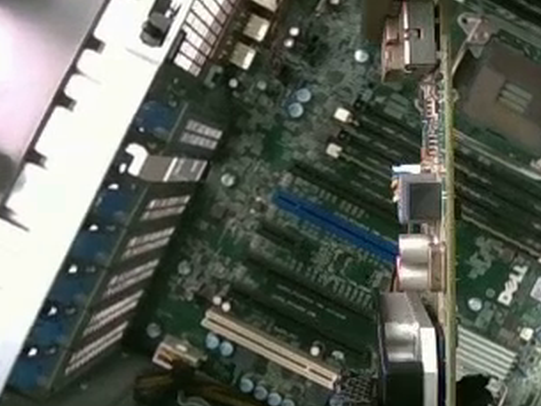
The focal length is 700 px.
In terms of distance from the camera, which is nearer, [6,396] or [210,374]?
[6,396]

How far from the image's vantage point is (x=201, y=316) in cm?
42.5

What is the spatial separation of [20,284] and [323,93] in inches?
8.06

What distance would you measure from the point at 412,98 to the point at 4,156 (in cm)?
25.1

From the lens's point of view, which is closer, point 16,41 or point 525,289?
point 525,289

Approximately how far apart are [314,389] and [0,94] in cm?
26.2

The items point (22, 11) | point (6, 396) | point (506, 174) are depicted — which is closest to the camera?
point (6, 396)

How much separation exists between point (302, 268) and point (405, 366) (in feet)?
0.93

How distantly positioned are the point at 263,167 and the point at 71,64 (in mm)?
136

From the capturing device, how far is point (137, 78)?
0.28 metres

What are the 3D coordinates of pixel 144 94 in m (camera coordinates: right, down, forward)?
(-0.047, -0.041, 0.275)

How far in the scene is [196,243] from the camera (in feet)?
1.39

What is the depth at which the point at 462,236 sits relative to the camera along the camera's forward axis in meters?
0.40

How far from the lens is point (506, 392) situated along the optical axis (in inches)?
15.87

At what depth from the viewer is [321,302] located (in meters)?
0.42

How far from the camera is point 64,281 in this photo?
316 millimetres

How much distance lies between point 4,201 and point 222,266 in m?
0.14

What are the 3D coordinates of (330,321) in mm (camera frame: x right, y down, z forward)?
(36, 71, 415)

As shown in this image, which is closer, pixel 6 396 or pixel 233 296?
pixel 6 396

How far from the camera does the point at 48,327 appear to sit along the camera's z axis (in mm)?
314

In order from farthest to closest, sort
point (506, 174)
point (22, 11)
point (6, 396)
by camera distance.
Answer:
point (22, 11), point (506, 174), point (6, 396)

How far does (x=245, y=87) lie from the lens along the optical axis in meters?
0.41

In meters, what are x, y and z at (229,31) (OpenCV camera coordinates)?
(-0.022, -0.095, 0.390)
